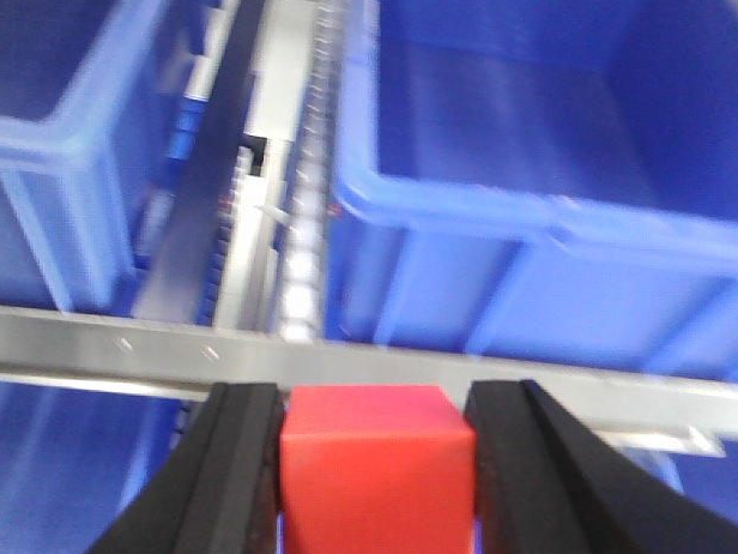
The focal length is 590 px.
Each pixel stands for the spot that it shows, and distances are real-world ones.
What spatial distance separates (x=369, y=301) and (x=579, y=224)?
5.59 inches

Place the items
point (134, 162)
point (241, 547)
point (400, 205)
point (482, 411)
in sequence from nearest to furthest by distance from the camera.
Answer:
point (241, 547) < point (482, 411) < point (400, 205) < point (134, 162)

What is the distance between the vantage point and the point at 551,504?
81mm

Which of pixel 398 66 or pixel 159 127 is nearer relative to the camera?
pixel 159 127

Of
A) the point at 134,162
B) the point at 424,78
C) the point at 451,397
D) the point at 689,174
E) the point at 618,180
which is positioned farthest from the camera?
the point at 424,78

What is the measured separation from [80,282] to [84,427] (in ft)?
1.751

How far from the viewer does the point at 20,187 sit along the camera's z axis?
30.7 centimetres

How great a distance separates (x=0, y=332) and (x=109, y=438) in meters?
0.483

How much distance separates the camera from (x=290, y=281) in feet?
1.493

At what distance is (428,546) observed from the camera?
0.107 meters

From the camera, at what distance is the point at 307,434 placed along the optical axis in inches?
3.99

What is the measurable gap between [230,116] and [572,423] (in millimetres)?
503

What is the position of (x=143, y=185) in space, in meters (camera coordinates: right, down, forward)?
(-0.167, -0.068, 0.441)

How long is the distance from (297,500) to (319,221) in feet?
1.340

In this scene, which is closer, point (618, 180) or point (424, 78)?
point (618, 180)

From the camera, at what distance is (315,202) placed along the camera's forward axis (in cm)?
51.6

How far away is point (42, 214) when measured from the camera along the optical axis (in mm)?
325

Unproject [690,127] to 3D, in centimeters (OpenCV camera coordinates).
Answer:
(30.0, -14.0, 55.3)

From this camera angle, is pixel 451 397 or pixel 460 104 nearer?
pixel 451 397

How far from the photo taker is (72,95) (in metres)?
0.309

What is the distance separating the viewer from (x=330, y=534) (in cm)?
10.5

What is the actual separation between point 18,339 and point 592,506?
40.7cm

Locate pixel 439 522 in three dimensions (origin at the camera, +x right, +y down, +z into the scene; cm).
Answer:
(1.2, 4.3, 10.6)
